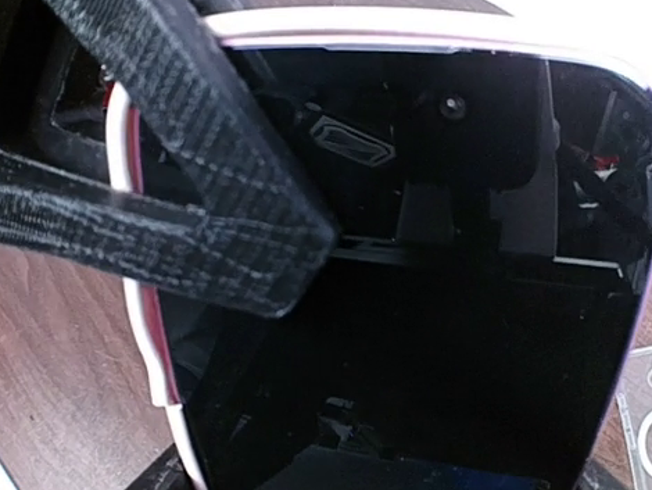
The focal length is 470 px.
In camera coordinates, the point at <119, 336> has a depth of 28.5 cm.
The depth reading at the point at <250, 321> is 7.1 cm.
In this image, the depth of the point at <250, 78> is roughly 5.7 cm.
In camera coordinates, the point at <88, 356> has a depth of 27.6 cm.
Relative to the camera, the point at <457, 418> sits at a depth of 7.2 cm.
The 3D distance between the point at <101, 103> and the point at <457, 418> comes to 9.3 cm.
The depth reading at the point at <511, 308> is 6.5 cm.
